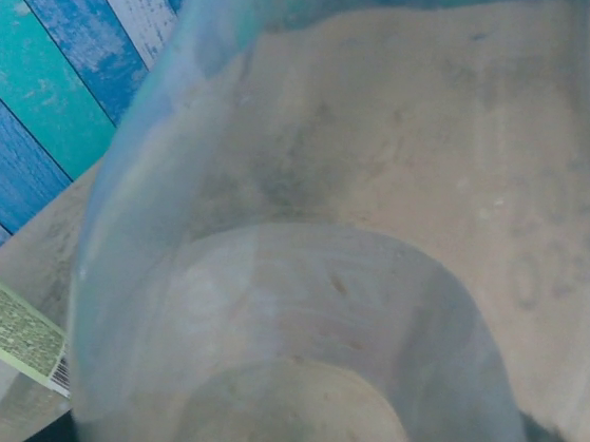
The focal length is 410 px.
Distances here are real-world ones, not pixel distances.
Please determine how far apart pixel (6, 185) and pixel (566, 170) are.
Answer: 554 millimeters
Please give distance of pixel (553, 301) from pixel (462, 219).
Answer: 78 millimeters
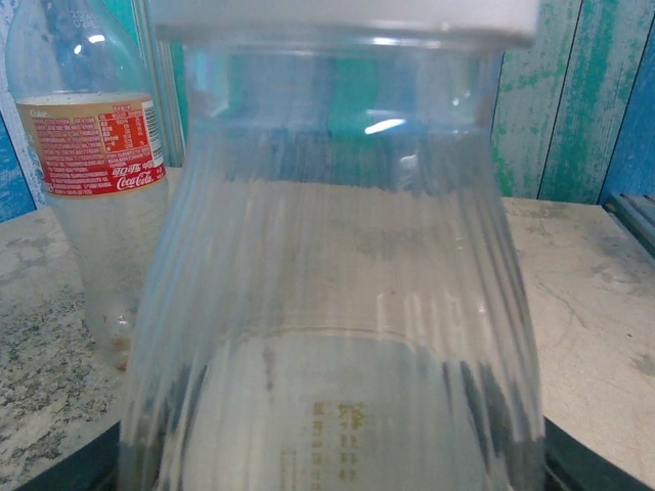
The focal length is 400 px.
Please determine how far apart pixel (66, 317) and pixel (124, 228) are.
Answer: 142 millimeters
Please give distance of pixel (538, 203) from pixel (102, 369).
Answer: 528 millimeters
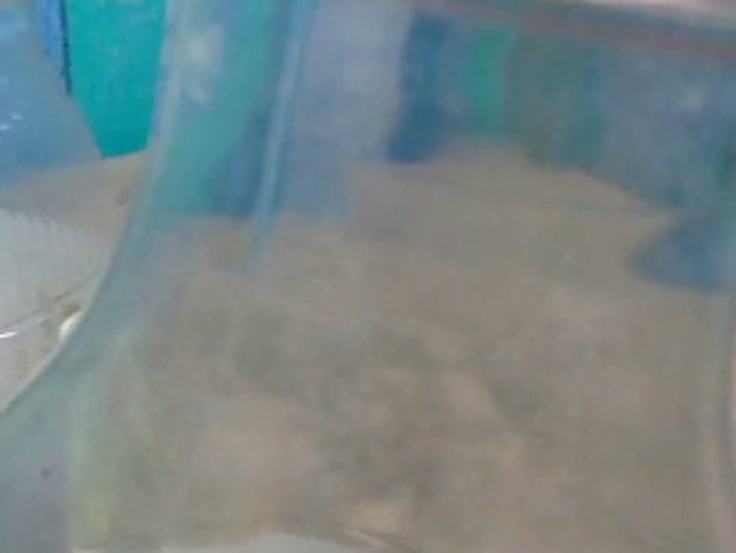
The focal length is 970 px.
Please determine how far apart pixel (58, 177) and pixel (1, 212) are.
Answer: 15 millimeters
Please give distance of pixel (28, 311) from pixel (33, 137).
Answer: 37 millimeters
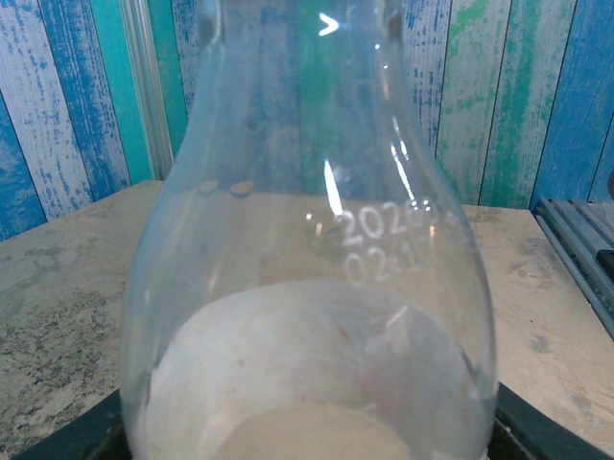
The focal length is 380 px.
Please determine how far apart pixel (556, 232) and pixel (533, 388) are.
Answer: 337 millimeters
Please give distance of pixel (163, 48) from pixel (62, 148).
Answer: 275 millimeters
